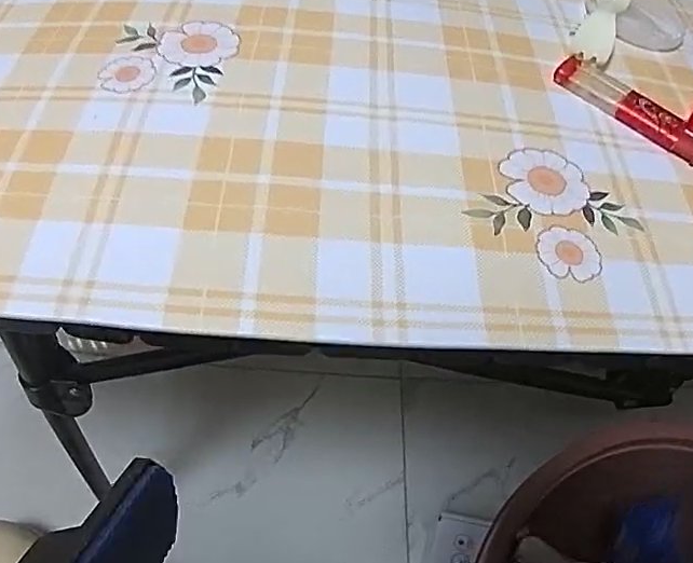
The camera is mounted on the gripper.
Input: I need to know which of the spot at (87, 119) and the spot at (609, 506) is farther from the camera.
Output: Looks like the spot at (609, 506).
Input: At what distance from the camera does the spot at (318, 376) appear?
Output: Estimated at 29.8 inches.
Input: What is the distance between the camera and the spot at (123, 436)?
Output: 27.1 inches from the camera.
